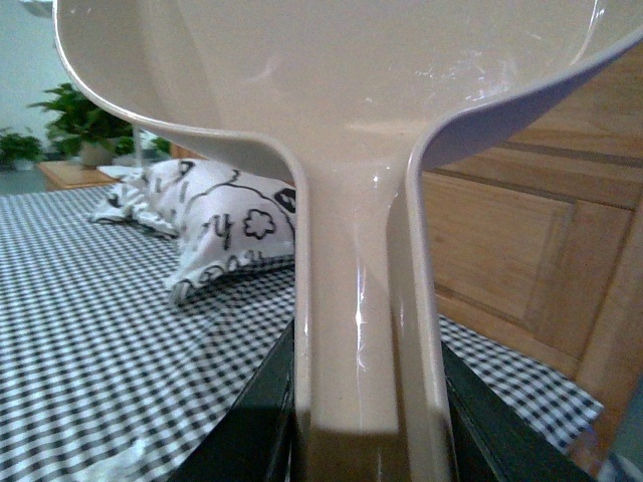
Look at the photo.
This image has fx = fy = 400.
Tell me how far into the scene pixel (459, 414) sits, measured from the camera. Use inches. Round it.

About 3in from the camera.

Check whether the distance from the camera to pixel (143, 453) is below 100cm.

yes

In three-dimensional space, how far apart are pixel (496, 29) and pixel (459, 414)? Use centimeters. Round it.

Estimated: 17cm.

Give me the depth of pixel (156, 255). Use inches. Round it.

I'd say 35in.

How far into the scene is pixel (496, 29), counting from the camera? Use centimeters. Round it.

The depth is 17cm.

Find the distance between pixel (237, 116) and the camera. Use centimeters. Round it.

Estimated at 18cm.

